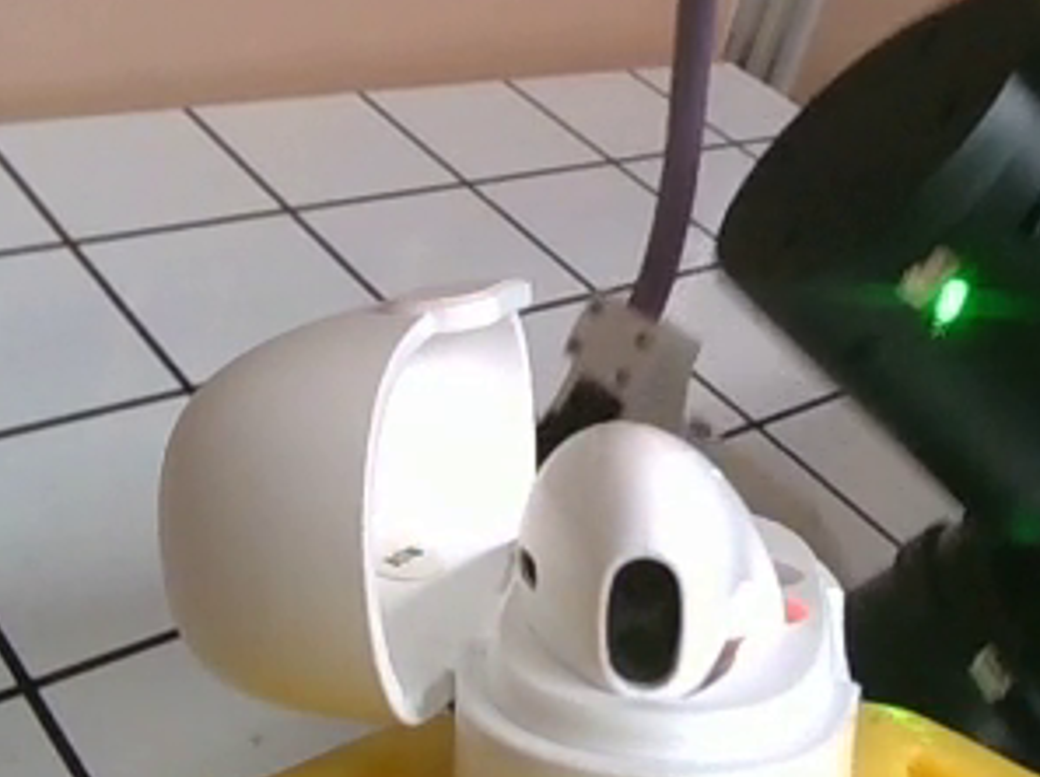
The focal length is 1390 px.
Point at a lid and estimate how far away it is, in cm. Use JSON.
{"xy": [351, 467], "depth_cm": 6.7}
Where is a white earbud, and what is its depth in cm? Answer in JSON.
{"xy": [649, 572], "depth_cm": 6.7}
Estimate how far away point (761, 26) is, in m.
0.945
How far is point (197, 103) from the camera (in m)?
0.685
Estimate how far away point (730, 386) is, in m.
0.587
